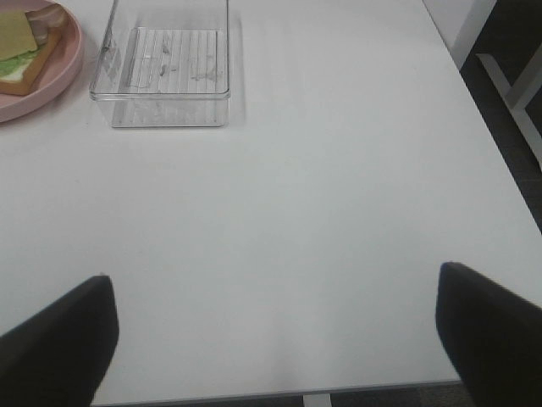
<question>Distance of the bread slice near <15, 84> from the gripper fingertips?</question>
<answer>It measures 17.1 inches.</answer>
